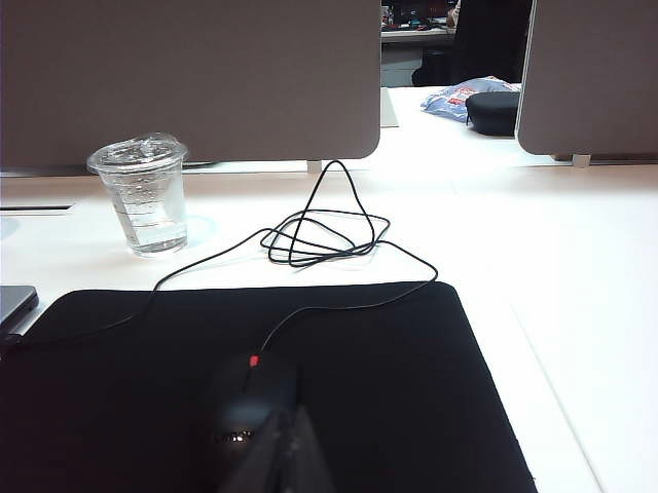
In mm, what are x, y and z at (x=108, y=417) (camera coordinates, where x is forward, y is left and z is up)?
(301, 145, -110)

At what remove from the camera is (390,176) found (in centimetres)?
70.2

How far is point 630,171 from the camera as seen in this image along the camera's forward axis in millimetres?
682

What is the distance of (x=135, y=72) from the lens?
663 millimetres

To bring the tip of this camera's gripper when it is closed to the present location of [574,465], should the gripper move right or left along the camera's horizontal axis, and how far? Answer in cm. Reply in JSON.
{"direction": "right", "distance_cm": 14.4}

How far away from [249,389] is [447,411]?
12.6cm

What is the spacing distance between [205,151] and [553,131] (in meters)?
0.52

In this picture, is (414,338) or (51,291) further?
(51,291)

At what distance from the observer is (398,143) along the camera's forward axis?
33.84 inches

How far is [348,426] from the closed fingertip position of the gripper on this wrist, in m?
0.21

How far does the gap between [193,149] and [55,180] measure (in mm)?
231

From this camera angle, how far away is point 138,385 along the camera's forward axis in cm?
32.5

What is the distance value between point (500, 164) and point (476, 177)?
75 mm

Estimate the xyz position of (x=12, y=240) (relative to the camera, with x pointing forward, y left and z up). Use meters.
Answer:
(0.550, 0.378, 0.005)

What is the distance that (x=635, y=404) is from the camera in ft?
0.99

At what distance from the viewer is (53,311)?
409 millimetres

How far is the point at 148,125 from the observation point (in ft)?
2.30

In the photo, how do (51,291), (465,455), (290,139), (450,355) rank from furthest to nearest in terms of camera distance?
(290,139)
(51,291)
(450,355)
(465,455)

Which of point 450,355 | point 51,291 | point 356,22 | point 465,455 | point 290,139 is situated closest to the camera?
point 465,455

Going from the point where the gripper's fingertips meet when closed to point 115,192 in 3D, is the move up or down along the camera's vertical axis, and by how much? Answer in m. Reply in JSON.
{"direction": "up", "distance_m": 0.089}

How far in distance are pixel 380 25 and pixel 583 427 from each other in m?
0.53

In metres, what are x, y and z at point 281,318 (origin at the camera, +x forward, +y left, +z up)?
(0.389, 0.045, -0.062)

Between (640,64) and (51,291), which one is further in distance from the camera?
(640,64)

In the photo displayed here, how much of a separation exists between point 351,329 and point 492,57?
2.53 meters

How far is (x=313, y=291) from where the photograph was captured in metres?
0.43

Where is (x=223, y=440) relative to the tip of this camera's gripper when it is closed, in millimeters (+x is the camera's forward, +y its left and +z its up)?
(155, 51, -67)

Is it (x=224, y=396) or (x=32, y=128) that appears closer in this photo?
(x=224, y=396)
